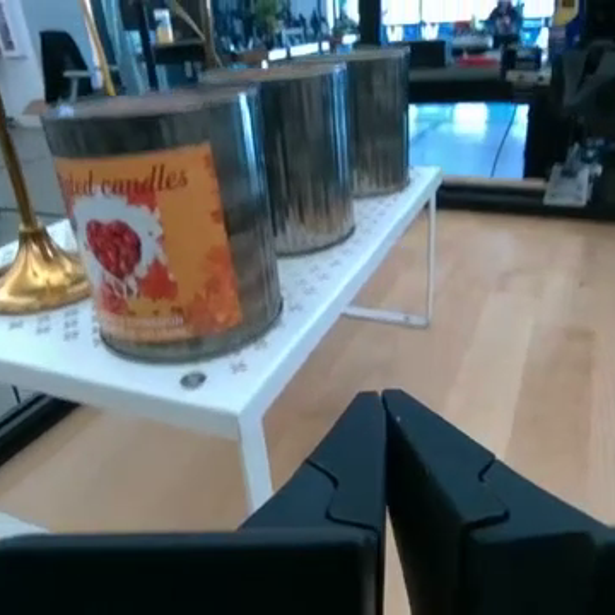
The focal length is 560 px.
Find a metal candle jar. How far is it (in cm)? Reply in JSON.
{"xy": [158, 159], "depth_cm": 17.0}
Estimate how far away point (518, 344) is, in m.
0.457
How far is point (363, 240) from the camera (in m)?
0.303
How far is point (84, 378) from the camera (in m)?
0.201
